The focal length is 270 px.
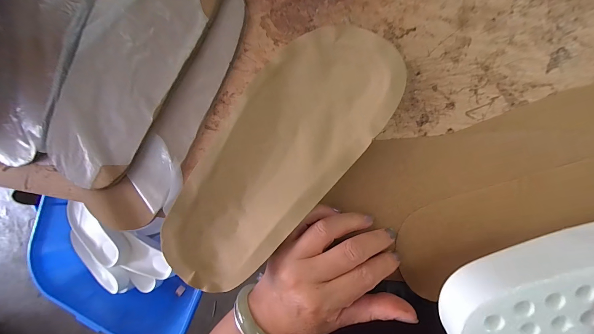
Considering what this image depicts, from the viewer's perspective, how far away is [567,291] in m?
0.15

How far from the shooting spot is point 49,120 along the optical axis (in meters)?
0.27

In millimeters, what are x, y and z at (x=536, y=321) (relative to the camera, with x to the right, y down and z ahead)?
(133, 86, 152)

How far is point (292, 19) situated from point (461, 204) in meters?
0.22

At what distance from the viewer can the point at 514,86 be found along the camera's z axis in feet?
0.73

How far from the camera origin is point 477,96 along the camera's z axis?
22.6 centimetres

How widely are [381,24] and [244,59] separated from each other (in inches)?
4.91

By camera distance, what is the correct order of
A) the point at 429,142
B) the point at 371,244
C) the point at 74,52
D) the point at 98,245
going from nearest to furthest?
the point at 371,244
the point at 429,142
the point at 74,52
the point at 98,245

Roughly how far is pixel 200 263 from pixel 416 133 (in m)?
0.22

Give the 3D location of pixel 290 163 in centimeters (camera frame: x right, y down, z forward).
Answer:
(-0.6, -0.3, 22.2)

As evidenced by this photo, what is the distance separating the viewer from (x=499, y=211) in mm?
218

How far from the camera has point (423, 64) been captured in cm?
23.2

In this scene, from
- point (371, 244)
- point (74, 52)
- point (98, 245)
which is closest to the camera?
point (371, 244)

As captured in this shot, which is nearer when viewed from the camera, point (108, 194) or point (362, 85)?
point (362, 85)

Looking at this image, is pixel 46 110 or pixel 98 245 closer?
pixel 46 110

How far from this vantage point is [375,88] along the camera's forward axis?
0.21 m

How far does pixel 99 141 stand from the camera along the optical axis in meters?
0.26

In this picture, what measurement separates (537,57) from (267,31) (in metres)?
0.23

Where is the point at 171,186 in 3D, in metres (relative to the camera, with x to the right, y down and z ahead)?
(-0.116, 0.018, 0.252)

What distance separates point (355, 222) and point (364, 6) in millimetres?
185

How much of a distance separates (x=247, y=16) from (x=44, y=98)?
21.5 cm

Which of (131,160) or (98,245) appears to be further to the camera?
(98,245)

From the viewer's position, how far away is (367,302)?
0.697 ft
